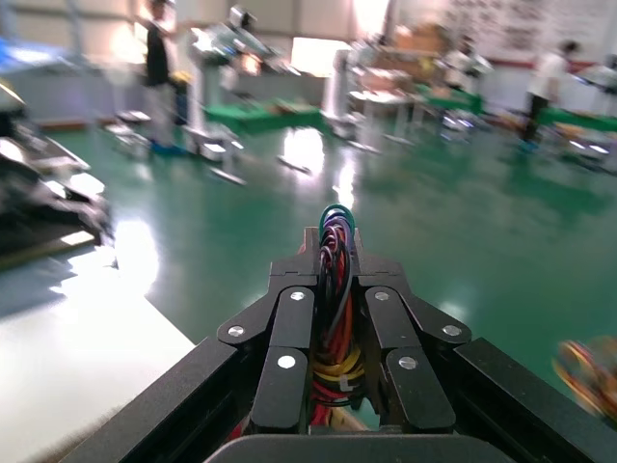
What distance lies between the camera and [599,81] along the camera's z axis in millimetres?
4201

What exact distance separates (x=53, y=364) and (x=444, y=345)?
104.9cm

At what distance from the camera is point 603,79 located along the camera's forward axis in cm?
417.4

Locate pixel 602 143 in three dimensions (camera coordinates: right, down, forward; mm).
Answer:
(3005, -904, 4311)

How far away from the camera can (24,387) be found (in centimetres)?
85.7

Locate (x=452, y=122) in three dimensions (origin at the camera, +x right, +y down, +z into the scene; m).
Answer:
(1.723, -1.299, 5.057)

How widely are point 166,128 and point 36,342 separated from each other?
275.5 cm

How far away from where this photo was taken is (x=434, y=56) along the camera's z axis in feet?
15.965

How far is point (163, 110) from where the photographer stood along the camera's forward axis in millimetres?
3378

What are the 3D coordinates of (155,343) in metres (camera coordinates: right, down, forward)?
(-0.358, 0.263, 0.974)

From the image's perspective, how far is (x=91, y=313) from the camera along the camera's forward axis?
3.527 feet

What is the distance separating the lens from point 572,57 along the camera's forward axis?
4.296 meters

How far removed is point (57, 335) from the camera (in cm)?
99.6

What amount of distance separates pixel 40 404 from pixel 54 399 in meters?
0.024

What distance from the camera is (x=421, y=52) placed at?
489.2 centimetres
